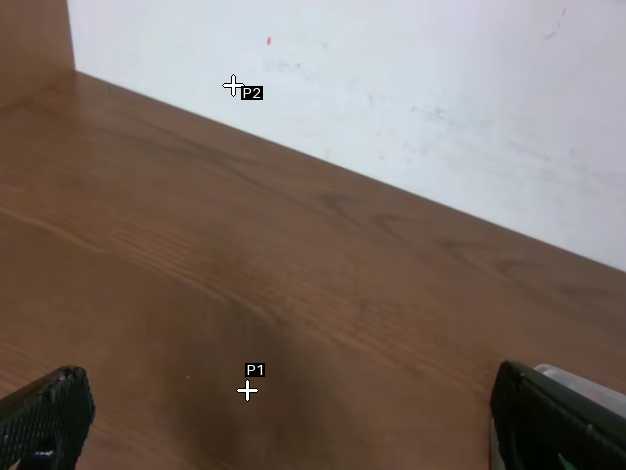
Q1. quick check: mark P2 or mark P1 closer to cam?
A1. Mark P1

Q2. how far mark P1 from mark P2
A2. 0.495 meters

